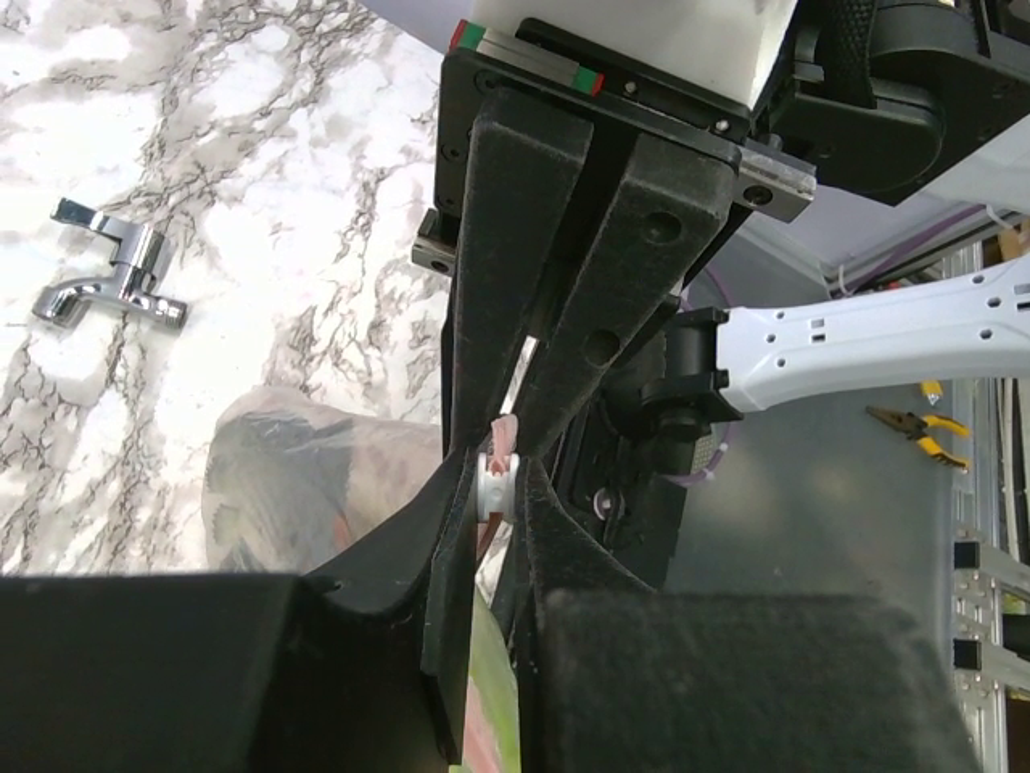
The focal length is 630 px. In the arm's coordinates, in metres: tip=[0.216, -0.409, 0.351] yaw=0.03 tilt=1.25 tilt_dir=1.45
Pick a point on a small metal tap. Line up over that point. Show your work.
Small metal tap: pixel (140, 258)
Going straight down, the gripper lands at: (312, 567)
Error right in the image ≈ -0.134 m
Error up in the image ≈ 0.192 m
Image right, in the arm's axes = (cos(yaw), sin(yaw)) = (cos(0.03), sin(0.03)) = (1.000, 0.030)
Image up, in the arm's axes = (-sin(yaw), cos(yaw)) = (-0.030, 1.000)
Move = error right * image right + error up * image up = -0.134 * (1.000, 0.030) + 0.192 * (-0.030, 1.000) = (-0.140, 0.188) m
Goal = tip + move = (0.216, -0.409) + (-0.140, 0.188) = (0.076, -0.221) m
Length of the move = sqrt((-0.140)^2 + 0.188^2) = 0.234 m
Lined up before the move (within 0.02 m)? 0.234 >= 0.02, so no
